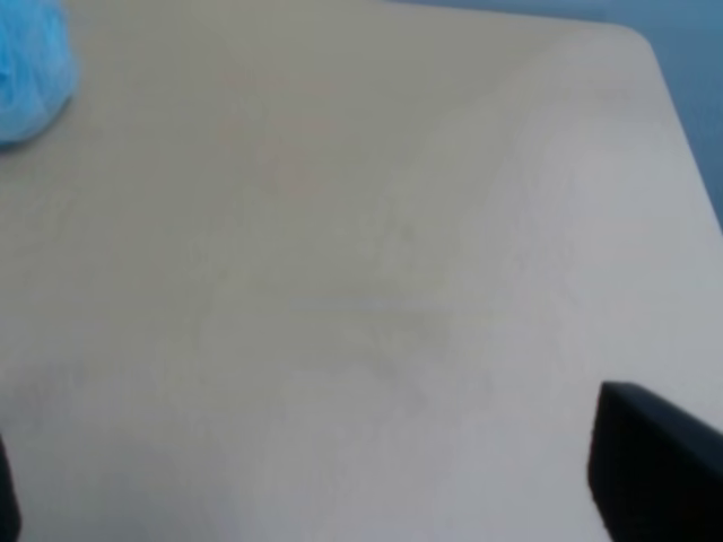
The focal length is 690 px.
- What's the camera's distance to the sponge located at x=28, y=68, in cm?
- About 43.1 centimetres.
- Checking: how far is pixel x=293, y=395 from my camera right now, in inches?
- 15.5 inches or so.
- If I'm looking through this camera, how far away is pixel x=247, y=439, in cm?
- Looks like 37.6 centimetres.
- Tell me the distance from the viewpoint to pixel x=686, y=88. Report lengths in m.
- Its depth is about 0.680 metres.
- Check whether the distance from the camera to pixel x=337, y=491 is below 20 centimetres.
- No.
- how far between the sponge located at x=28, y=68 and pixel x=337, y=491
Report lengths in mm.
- About 317 millimetres, straight-line.
